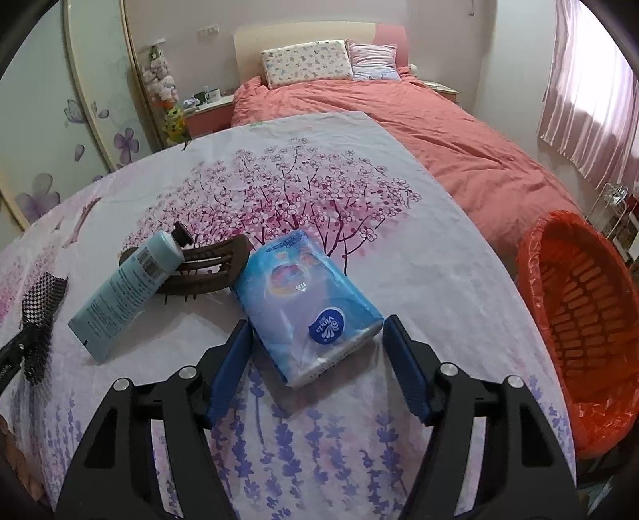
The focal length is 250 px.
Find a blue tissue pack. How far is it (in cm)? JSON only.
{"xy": [307, 313], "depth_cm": 11.0}
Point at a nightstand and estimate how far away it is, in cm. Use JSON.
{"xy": [209, 118], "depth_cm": 150.0}
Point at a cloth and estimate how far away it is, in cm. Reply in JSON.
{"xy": [336, 447], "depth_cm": 9.0}
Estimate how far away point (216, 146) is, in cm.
28.4
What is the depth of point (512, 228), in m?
0.517
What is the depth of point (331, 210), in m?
0.188
